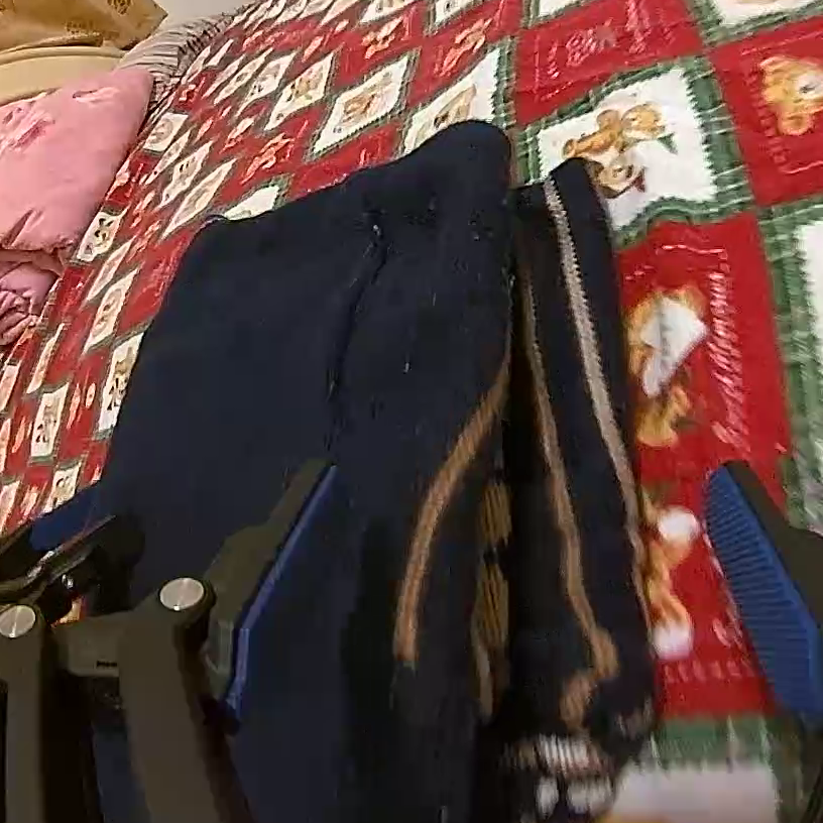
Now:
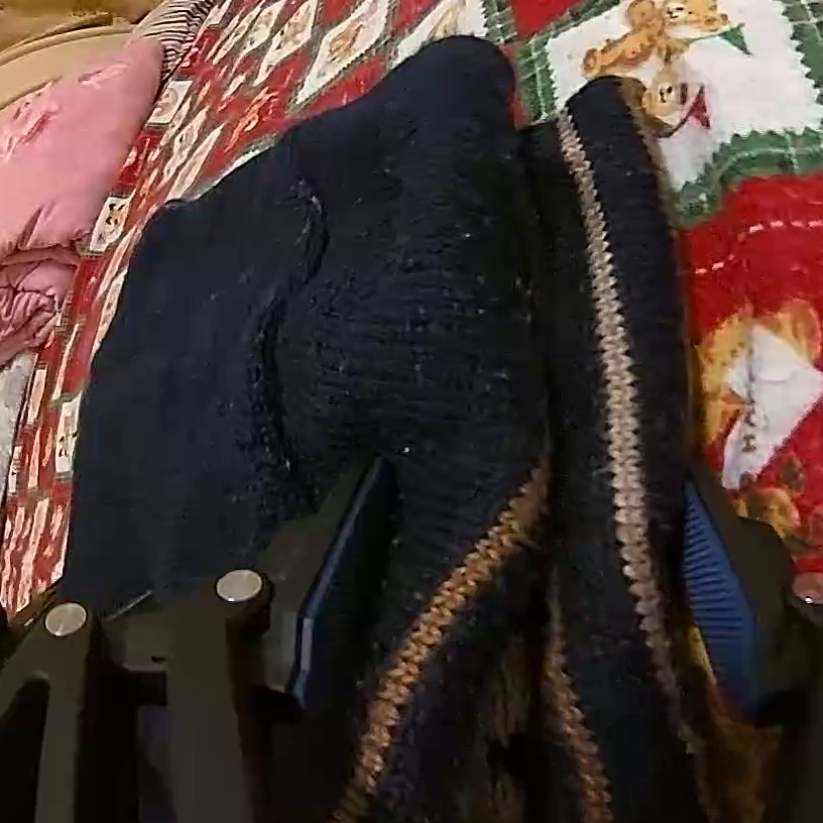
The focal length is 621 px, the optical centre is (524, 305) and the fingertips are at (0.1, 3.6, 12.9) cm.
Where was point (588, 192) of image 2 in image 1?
[563, 229]
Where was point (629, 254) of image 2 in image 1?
[590, 262]
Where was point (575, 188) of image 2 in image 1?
[554, 226]
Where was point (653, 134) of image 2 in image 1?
[605, 196]
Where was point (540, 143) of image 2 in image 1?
[529, 198]
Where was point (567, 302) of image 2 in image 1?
[552, 289]
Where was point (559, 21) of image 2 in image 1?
[548, 118]
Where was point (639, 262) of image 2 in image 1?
[596, 267]
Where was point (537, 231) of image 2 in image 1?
[524, 253]
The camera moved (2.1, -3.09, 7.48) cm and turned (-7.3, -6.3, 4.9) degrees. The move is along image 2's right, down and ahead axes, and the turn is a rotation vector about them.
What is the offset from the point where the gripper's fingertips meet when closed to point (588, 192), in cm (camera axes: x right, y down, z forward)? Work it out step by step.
Same point in image 1: (563, 229)
Lens distortion: small
Without the rotation = (563, 229) rotated by (7.3, 6.3, -4.9) degrees = (624, 139)
Parallax in y = 139 - 192 = -53 px
Pixels from centre = 139 - 305 = -166 px
Depth = (focal length * move down - pixels from centre * move ahead) / parallax = (621 * (-3.09) - (-166) * 7.48) / (-53) = (-1918.89 - (-1241.68)) / (-53) = -677.21 / (-53) = 12.8 cm
Right of the camera = (x - centre x) * depth / focal length = (588 - 524) * 12.8 / 621 = 1.3 cm
Down from the camera = (y - centre y) * depth / focal length = (192 - 305) * 12.8 / 621 = -2.3 cm
From the fingertips = (right, down, depth) - fingertips = (1.3, -2.3, 12.8) - (0.1, 3.6, 12.9) = (1.2, -5.9, -0.1) cm
Between the fingers? no
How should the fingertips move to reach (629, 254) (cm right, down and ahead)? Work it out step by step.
Same point in image 1: (590, 262)
Lens distortion: small
Without the rotation = (590, 262) rotated by (7.3, 6.3, -4.9) degrees = (654, 171)
Parallax in y = 171 - 254 = -83 px
Pixels from centre = 171 - 305 = -134 px
Depth = (focal length * move down - pixels from centre * move ahead) / parallax = (621 * (-3.09) - (-134) * 7.48) / (-83) = (-1918.89 - (-1002.32)) / (-83) = -916.57 / (-83) = 11.0 cm
Right of the camera = (x - centre x) * depth / focal length = (629 - 524) * 11.0 / 621 = 1.9 cm
Down from the camera = (y - centre y) * depth / focal length = (254 - 305) * 11.0 / 621 = -0.9 cm
From the fingertips = (right, down, depth) - fingertips = (1.9, -0.9, 11.0) - (0.1, 3.6, 12.9) = (1.8, -4.5, -1.9) cm
Between the fingers? no
